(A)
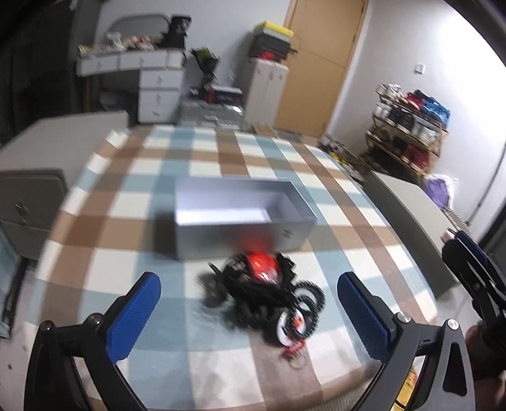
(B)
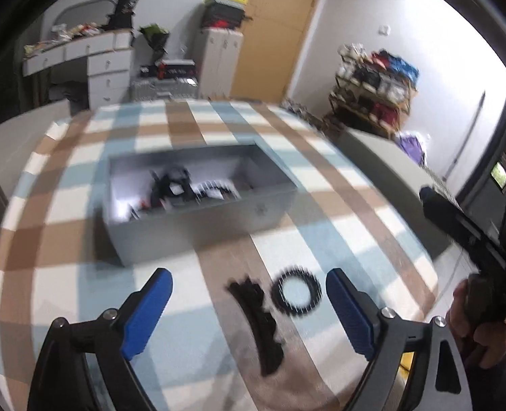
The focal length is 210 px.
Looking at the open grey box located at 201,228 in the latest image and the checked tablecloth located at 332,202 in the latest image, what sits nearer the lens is the open grey box.
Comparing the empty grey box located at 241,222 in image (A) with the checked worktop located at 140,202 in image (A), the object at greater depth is the checked worktop.
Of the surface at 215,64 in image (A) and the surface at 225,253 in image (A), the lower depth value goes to the surface at 225,253 in image (A).
